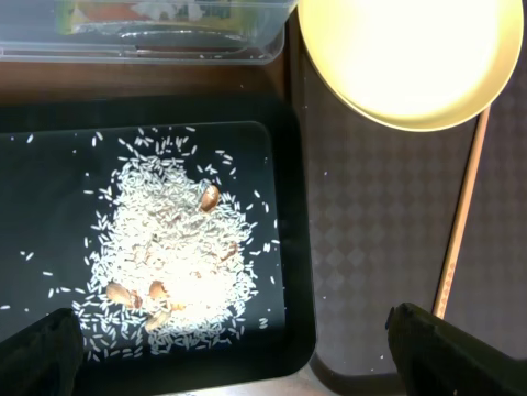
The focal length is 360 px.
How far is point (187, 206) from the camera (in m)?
0.260
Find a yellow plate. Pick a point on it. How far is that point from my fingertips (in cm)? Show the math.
Where the fingertips would meet: at (228, 325), depth ≈ 9.5 cm
Yellow plate: at (413, 58), depth ≈ 28.7 cm
Forward = object depth − fingertip depth = 28.7 − 9.5 = 19.2 cm
Right of the fingertips ≈ 14.8 cm
Down from the fingertips ≈ -14.7 cm
Straight-line distance = √(forward² + right² + down²) = √(19.2² + 14.8² + (-14.7)²) = 28.4 cm
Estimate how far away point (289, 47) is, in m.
0.274
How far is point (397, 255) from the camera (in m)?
0.281
